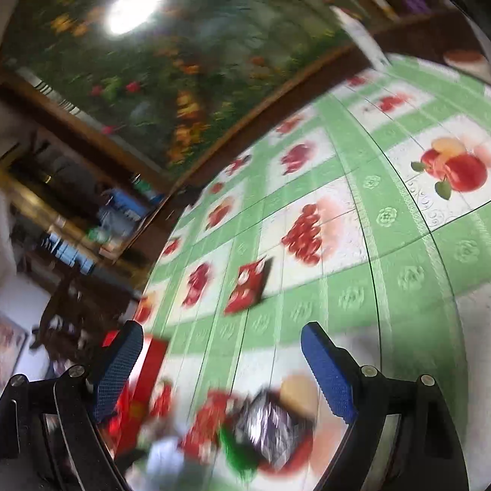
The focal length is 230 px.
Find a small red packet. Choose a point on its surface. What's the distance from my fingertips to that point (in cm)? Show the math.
Where the fingertips would meet: pixel (221, 324), depth ≈ 12.9 cm
Small red packet: pixel (246, 294), depth ≈ 25.0 cm
Forward = object depth − fingertip depth = 25.0 − 12.9 = 12.1 cm
Right of the fingertips ≈ 2.8 cm
Down from the fingertips ≈ 0.0 cm
Straight-line distance = √(forward² + right² + down²) = √(12.1² + 2.8² + 0.0²) = 12.4 cm
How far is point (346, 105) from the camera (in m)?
0.319
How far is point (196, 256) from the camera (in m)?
0.454
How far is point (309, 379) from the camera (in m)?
0.150
